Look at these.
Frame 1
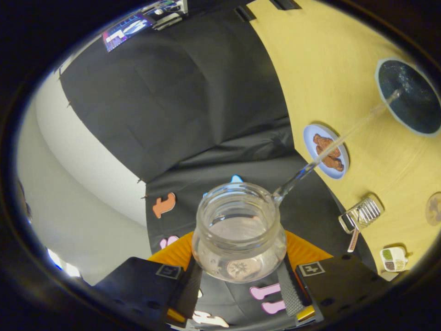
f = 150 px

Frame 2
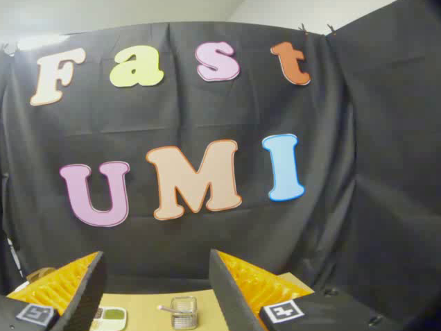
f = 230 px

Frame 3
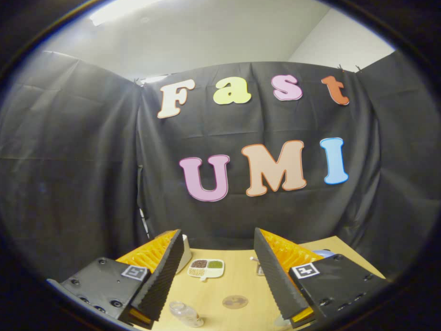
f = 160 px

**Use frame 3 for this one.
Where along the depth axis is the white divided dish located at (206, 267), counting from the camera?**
Around 21.0 inches.

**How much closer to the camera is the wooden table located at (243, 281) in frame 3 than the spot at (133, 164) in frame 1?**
41.8 inches.

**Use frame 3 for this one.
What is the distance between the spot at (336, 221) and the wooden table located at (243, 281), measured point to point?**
Around 27.0 inches.

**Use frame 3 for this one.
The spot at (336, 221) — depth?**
Around 27.5 inches.

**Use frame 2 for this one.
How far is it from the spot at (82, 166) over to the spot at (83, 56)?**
Around 23.9 inches.

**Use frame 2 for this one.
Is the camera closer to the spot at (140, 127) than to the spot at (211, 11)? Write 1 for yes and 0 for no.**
1

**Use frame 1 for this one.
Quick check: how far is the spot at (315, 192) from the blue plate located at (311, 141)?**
Around 12.6 inches.

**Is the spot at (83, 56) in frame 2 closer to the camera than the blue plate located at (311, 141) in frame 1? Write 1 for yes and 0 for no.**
0

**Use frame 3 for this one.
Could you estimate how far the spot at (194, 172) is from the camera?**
Around 34.6 inches.

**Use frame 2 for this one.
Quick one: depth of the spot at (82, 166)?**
Around 29.8 inches.

